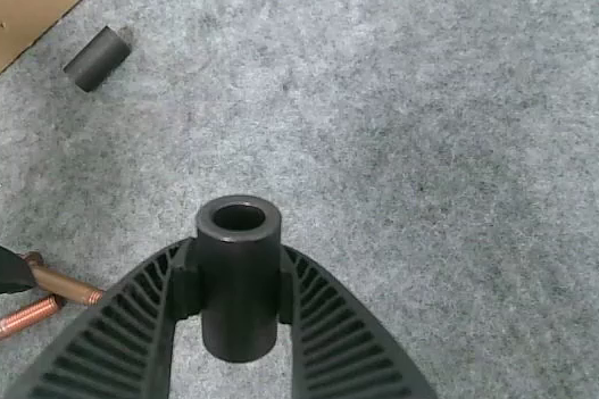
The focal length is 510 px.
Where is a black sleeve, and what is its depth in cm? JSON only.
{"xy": [236, 288], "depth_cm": 11.4}
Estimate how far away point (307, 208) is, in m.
0.238
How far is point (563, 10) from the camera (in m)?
0.232
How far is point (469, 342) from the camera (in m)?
0.205
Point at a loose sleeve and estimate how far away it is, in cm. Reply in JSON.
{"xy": [96, 57], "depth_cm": 27.5}
